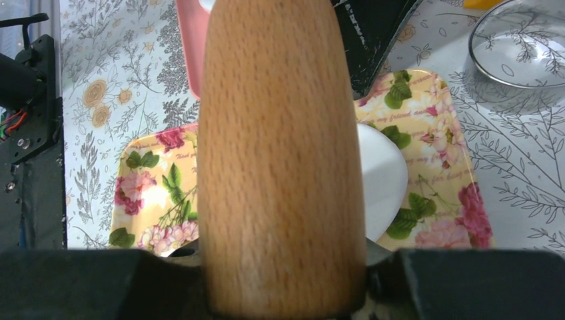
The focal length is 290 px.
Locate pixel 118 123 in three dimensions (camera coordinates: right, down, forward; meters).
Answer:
(-0.190, -0.046, 0.327)

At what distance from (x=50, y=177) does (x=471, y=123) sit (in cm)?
43.5

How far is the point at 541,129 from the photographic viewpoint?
0.609 feet

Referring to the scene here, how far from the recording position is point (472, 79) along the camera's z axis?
0.191 metres

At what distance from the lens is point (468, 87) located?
7.99 inches

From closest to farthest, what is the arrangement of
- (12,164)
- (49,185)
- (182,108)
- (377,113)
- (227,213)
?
1. (227,213)
2. (377,113)
3. (182,108)
4. (49,185)
5. (12,164)

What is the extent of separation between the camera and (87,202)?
308 millimetres

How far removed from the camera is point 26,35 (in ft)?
1.459

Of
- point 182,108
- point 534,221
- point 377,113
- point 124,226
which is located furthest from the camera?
point 182,108

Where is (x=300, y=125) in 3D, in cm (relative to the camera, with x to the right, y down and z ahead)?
(0.3, -0.8, 5.9)

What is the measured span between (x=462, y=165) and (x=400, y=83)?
75 millimetres

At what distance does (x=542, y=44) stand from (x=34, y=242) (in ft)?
1.654

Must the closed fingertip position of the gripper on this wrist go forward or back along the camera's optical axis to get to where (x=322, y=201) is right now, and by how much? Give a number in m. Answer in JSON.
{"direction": "back", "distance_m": 0.093}

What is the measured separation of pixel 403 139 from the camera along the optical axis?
21.0 cm

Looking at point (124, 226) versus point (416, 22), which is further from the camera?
point (124, 226)

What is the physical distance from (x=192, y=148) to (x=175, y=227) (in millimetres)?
74

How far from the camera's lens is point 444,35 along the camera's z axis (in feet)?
0.741

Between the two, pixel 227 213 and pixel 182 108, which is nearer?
pixel 227 213

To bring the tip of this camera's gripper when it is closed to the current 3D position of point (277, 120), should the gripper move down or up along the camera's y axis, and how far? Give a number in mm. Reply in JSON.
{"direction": "up", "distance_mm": 27}

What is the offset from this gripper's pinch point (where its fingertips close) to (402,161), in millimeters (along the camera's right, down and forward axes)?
(80, -20, 46)

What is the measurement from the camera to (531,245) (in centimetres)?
17.0

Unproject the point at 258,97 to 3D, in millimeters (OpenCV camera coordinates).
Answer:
(-6, -14, 61)

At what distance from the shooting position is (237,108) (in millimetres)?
61

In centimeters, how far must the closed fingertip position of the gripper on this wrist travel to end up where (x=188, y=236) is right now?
13.5

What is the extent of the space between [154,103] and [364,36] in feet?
0.778

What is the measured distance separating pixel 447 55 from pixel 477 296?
23.8cm

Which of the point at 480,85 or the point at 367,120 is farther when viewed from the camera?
the point at 367,120
